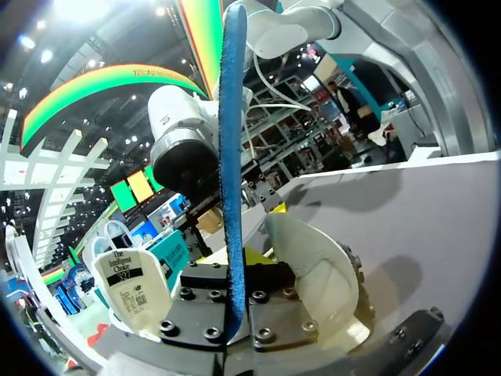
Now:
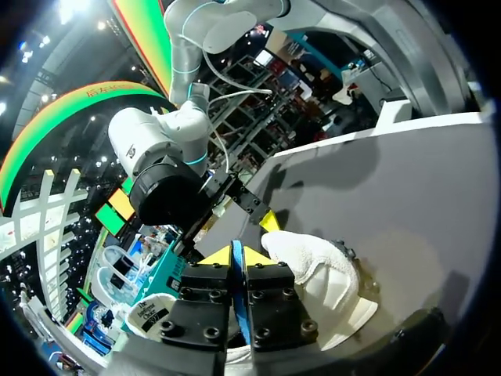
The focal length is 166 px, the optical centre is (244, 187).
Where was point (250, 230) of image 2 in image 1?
[257, 238]
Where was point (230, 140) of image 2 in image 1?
[260, 155]
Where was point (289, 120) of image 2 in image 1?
[322, 150]
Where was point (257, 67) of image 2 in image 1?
[302, 90]
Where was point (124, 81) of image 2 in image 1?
[173, 71]
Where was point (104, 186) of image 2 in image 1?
[127, 164]
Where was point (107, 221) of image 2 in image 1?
[120, 197]
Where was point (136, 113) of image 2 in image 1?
[179, 91]
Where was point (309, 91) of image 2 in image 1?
[347, 126]
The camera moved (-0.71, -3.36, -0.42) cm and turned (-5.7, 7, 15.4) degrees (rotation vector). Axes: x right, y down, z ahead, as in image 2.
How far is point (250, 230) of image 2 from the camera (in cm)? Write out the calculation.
Same point in image 1: (257, 238)
Lens distortion: small
Corrected for the turn = (257, 238) rotated by (5.7, -7, -15.4) degrees = (247, 218)
Shift in y = 218 − 230 = -12 px
Pixels from centre = 218 − 187 = 31 px
Depth = (focal length × move down − pixels from centre × move ahead) ÷ shift = (166 × (-3.36) − 31 × (-0.42)) ÷ (-12) = (-557.76 − (-13.02)) ÷ (-12) = -544.74 ÷ (-12) = 45.4 cm
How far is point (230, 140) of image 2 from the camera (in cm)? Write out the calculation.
Same point in image 1: (260, 155)
Lens distortion: small
Corrected for the turn = (260, 155) rotated by (5.7, -7, -15.4) degrees = (229, 137)
Shift in y = 137 − 140 = -3 px, too small to triangulate
Depth ≈ 224.1 cm
